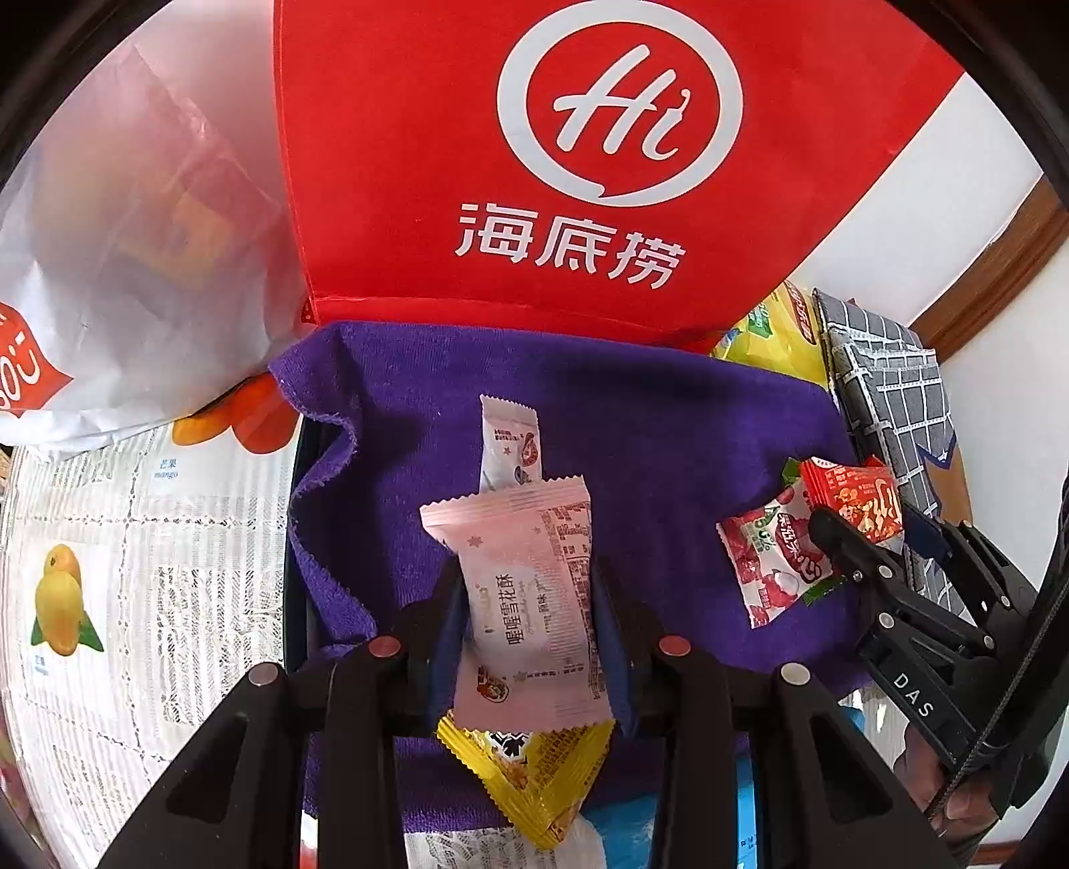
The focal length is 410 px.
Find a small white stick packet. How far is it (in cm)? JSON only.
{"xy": [510, 442], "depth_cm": 14.9}
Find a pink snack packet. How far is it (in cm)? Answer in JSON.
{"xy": [528, 575], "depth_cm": 10.6}
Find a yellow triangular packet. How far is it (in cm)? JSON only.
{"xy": [535, 776], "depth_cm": 10.6}
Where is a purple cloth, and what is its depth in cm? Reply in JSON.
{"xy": [669, 415], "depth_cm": 22.8}
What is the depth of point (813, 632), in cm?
19.5
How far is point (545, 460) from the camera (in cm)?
20.1
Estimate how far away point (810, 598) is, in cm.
19.5
